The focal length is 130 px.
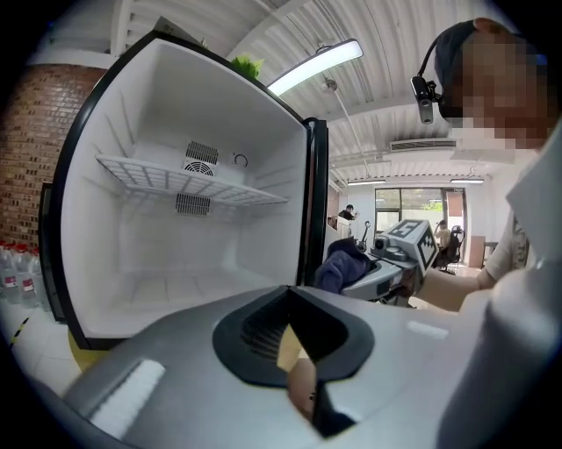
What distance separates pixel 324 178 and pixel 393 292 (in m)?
0.26

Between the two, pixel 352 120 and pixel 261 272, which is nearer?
pixel 261 272

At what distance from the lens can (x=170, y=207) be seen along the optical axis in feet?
0.87

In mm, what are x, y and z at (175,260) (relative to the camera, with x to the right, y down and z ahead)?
(-273, 97, 273)

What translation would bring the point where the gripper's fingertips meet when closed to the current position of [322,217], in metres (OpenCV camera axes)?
(0.079, -0.061, 0.184)

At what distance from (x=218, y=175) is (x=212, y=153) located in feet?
0.23

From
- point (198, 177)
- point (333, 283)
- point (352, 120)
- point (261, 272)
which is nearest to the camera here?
point (333, 283)

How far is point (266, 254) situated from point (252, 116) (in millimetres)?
355

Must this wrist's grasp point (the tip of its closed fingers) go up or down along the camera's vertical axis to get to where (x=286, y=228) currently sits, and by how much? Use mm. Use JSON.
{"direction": "up", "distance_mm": 36}

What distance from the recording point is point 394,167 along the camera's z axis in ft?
9.51

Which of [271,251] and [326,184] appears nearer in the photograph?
[326,184]

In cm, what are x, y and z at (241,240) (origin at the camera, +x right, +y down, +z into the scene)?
(-13.9, 6.3, 41.4)

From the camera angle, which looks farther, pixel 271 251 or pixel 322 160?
pixel 271 251

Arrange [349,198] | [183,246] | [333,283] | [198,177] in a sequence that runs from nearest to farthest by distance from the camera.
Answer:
1. [333,283]
2. [198,177]
3. [183,246]
4. [349,198]

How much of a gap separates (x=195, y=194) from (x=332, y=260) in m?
0.33

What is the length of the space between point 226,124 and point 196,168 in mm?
138

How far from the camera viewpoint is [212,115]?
24.6cm

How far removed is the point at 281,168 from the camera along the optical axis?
34.8 cm

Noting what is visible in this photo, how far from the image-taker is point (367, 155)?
2698 millimetres

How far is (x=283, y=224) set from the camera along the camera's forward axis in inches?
12.90

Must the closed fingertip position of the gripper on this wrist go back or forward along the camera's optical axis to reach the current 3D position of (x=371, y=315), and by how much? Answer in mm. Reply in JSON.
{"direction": "back", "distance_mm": 59}

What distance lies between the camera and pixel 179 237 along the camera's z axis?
11.18 inches

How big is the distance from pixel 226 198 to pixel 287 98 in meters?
2.30

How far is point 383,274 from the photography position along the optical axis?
0.484 feet

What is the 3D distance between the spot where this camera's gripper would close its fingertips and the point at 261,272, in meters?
0.28

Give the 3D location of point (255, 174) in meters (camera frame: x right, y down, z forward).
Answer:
(-0.092, -0.152, 0.418)

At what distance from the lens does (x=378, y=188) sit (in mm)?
3839
